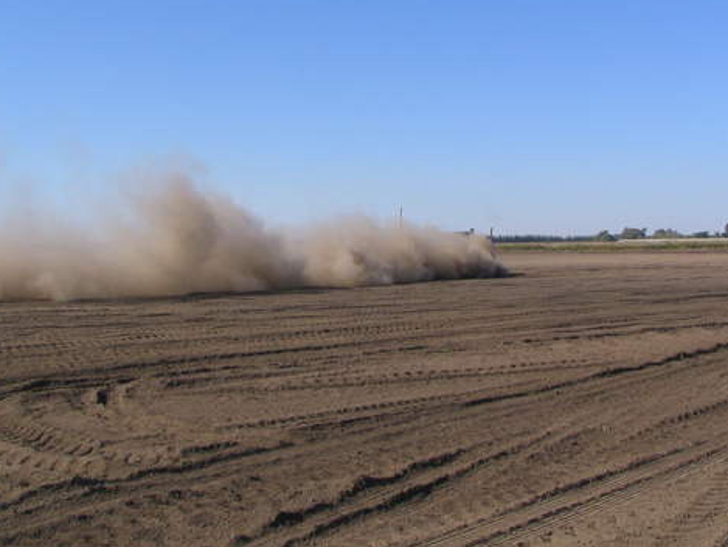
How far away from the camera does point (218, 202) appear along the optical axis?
29.4 meters

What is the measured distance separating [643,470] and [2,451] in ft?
20.3

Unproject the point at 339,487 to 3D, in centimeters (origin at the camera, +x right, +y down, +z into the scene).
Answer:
(-21, 184, 665)

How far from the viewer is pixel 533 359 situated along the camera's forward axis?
41.6ft

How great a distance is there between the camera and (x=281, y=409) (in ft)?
30.3

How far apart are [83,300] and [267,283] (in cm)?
771

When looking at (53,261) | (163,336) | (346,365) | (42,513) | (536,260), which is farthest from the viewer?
(536,260)

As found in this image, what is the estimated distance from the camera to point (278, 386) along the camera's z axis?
1053 cm

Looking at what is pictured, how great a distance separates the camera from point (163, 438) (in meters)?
7.99

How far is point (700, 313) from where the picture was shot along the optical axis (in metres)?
19.4

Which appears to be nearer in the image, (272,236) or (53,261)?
(53,261)

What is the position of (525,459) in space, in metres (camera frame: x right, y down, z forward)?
(1.58, 1.82, 7.50)

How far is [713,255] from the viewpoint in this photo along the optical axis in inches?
2310

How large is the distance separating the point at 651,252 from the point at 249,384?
209ft

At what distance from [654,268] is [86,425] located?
37125 millimetres

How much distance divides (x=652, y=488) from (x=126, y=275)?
19.9 m

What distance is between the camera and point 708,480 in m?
6.95

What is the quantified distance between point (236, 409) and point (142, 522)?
3401 millimetres

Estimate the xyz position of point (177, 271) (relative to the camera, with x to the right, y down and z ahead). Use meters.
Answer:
(-6.15, -0.09, 25.19)

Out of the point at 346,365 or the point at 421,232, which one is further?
the point at 421,232

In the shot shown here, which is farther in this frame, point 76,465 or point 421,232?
point 421,232

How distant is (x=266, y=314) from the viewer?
721 inches

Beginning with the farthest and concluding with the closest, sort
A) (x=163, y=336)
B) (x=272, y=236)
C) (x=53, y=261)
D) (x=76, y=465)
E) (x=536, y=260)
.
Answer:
1. (x=536, y=260)
2. (x=272, y=236)
3. (x=53, y=261)
4. (x=163, y=336)
5. (x=76, y=465)
